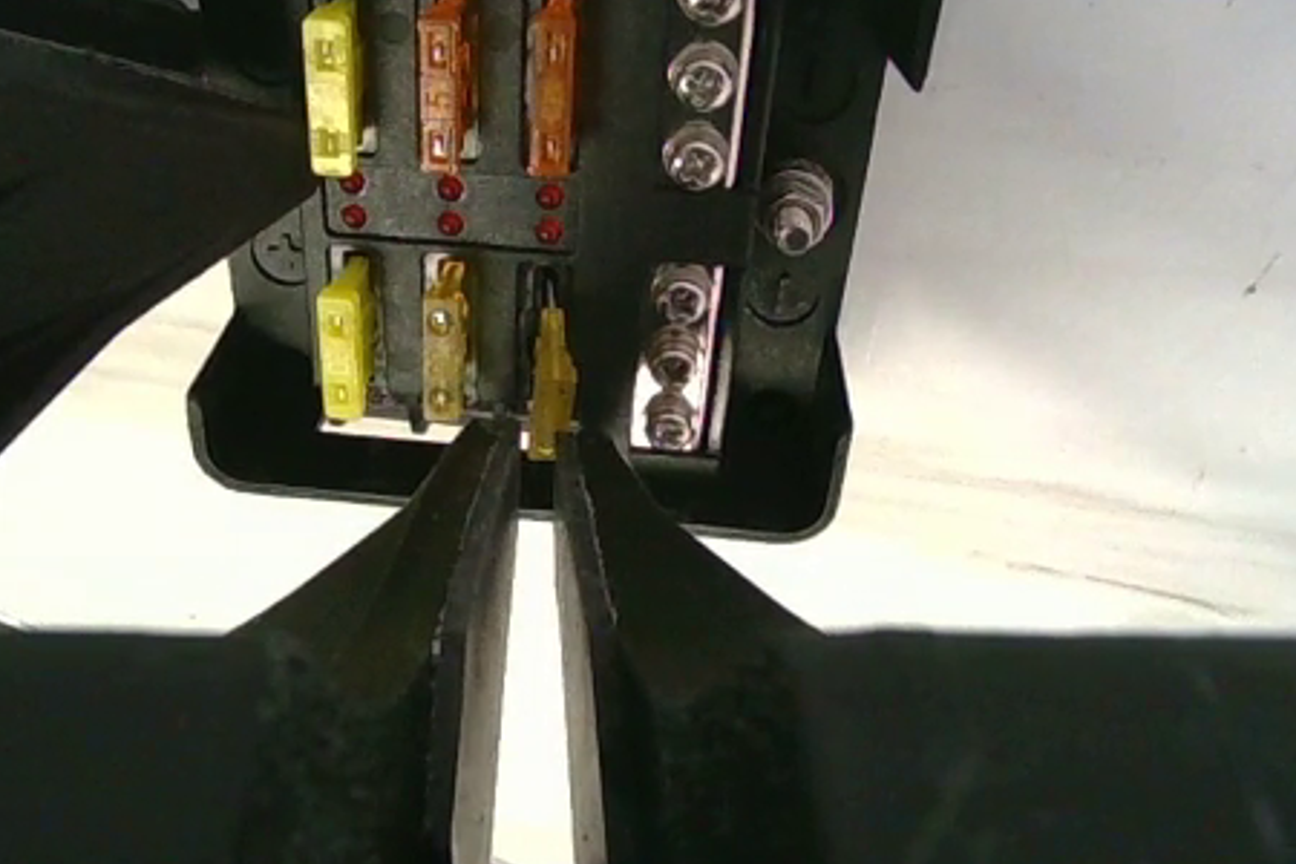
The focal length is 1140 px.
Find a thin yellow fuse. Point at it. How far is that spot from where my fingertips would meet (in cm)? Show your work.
Where the fingertips would meet: pixel (512, 447), depth ≈ 14.9 cm
Thin yellow fuse: pixel (332, 41), depth ≈ 12.2 cm
Forward = object depth − fingertip depth = 12.2 − 14.9 = -2.7 cm
Right of the fingertips ≈ -1.9 cm
Down from the fingertips ≈ -4.7 cm
Total distance = √(forward² + right² + down²) = √((-2.7)² + (-1.9)² + (-4.7)²) = 5.7 cm
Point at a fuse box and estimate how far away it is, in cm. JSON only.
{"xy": [583, 64], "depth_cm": 12.4}
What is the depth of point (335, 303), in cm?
14.2
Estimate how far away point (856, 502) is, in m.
0.193
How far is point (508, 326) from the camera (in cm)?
14.7
